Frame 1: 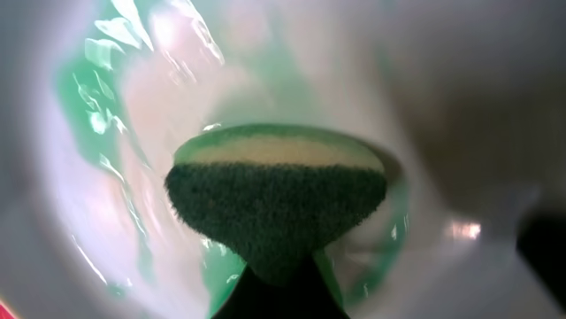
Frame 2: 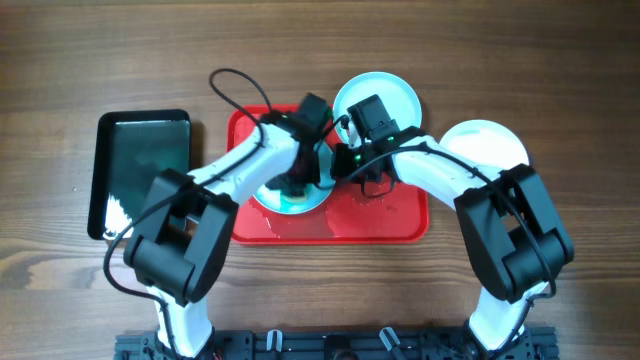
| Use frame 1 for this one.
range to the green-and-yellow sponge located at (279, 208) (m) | 0.075 |
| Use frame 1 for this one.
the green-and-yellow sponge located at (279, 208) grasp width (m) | 0.047 |
